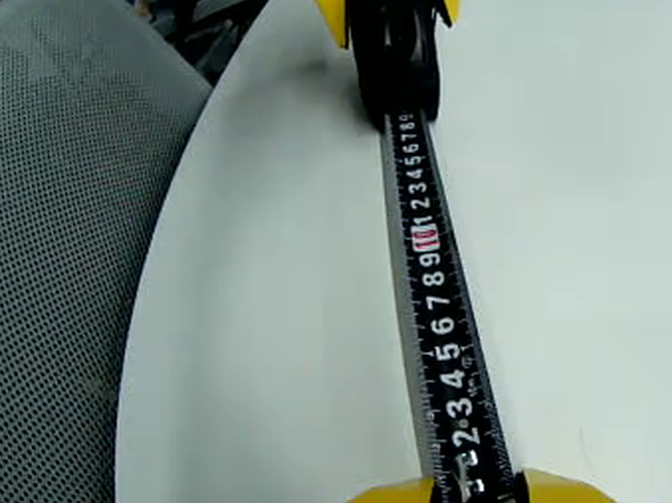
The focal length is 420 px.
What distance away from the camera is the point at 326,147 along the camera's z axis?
0.789 feet

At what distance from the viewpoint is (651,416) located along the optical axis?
0.104 meters

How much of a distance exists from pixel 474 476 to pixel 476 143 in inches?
6.46

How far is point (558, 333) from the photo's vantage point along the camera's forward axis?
13.4 centimetres

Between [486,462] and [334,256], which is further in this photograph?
[334,256]

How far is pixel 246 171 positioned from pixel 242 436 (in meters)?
0.155

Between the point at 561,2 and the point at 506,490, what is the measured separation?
414 mm

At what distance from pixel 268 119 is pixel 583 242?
0.711ft

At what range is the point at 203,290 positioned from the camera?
20.1cm

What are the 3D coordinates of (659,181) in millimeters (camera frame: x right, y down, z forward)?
(154, -39, 160)

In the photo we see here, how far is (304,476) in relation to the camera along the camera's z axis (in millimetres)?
133

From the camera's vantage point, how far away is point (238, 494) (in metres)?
0.136

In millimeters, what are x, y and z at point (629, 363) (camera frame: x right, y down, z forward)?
(101, 40, 118)

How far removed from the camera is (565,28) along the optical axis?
0.277m

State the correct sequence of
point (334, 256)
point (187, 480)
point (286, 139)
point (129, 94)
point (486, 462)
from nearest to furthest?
point (486, 462), point (187, 480), point (334, 256), point (286, 139), point (129, 94)

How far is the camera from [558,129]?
199 mm

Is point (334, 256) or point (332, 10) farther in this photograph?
point (332, 10)

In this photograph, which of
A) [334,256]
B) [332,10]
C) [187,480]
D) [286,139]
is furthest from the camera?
[286,139]

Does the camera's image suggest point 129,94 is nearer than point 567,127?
No

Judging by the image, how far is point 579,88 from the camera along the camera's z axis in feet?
0.721

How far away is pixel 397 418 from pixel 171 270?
0.478 feet

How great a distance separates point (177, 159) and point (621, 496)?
1.141 feet

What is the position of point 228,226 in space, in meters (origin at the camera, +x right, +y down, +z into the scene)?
(-0.059, -0.014, 0.223)
